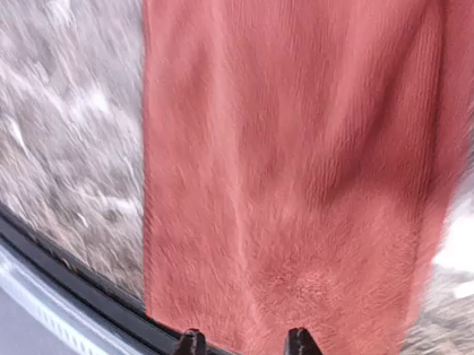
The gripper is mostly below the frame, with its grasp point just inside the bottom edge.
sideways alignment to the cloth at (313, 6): right: 2.7 cm
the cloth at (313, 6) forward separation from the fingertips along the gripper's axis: 9.3 cm
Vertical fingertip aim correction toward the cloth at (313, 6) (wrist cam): up
